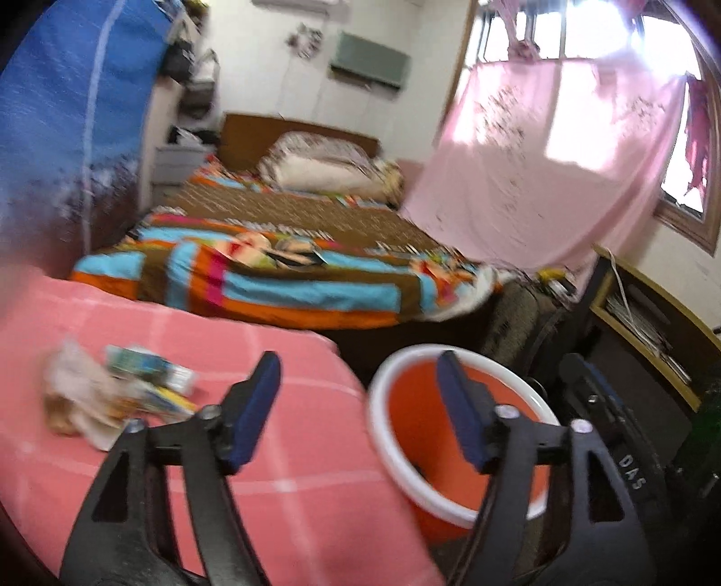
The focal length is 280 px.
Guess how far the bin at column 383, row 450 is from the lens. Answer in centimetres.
Roughly 20.8 centimetres.

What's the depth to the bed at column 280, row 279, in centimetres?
Roughly 56.5 centimetres.

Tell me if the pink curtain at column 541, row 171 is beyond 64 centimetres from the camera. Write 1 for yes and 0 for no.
1

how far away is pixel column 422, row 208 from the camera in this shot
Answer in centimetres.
Roughly 163.6 centimetres.

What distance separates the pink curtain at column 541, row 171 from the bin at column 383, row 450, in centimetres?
Roughly 124.4 centimetres.

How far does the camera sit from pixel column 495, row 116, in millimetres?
Roughly 1156 millimetres.

